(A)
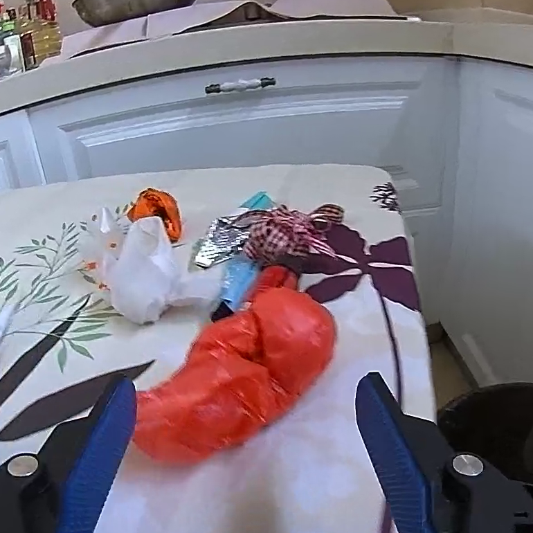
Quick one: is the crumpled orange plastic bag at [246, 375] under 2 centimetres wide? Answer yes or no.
No.

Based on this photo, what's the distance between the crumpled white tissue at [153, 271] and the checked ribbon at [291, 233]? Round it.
9 centimetres.

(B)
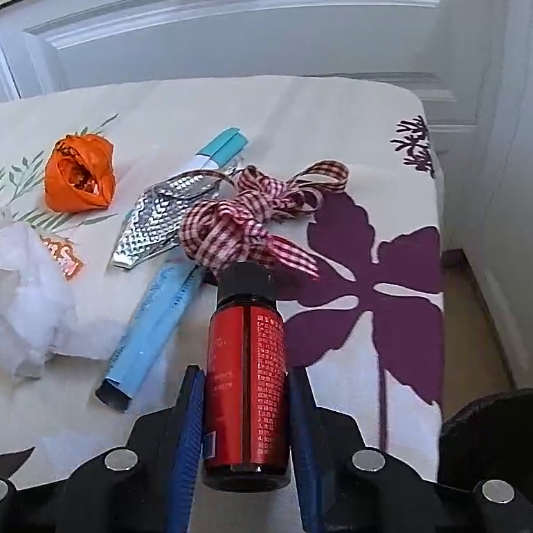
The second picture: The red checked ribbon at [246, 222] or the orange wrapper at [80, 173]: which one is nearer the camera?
The red checked ribbon.

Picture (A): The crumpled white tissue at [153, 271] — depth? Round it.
22 centimetres.

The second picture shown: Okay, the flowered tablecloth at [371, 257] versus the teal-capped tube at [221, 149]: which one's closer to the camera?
The flowered tablecloth.

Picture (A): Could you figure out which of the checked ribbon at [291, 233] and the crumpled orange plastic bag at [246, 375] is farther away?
The checked ribbon.

